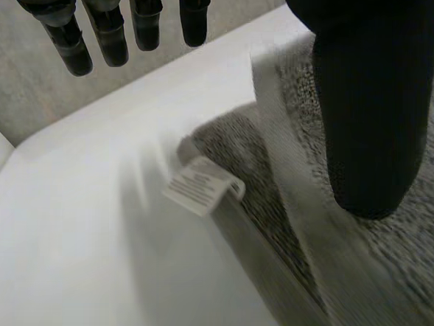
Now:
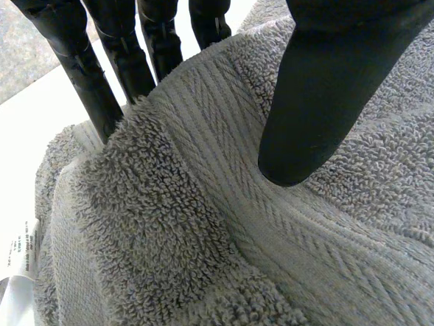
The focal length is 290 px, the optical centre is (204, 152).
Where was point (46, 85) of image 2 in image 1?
[182, 64]
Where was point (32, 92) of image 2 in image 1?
[170, 69]
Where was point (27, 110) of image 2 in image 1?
[165, 83]
